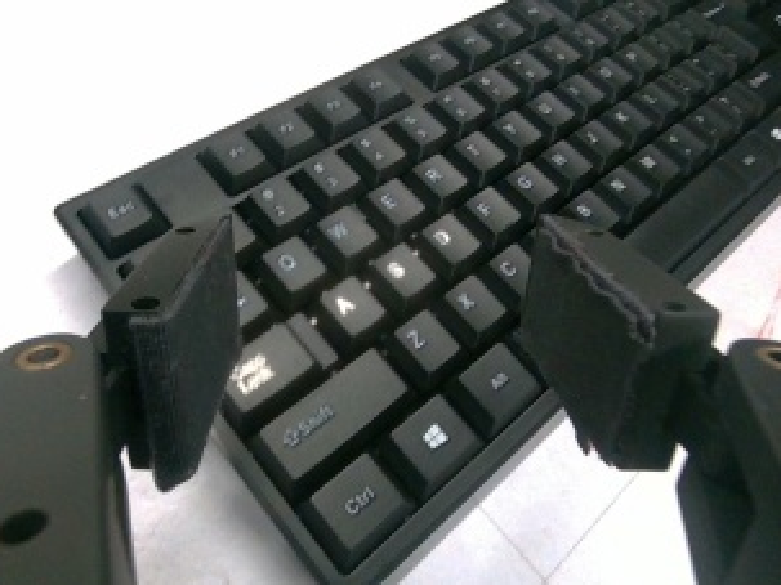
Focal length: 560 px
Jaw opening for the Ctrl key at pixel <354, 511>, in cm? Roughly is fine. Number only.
2
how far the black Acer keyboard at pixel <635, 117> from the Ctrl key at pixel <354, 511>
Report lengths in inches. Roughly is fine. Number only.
7
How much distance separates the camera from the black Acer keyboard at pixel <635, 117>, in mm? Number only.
199
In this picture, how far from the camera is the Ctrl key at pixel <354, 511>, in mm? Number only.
122
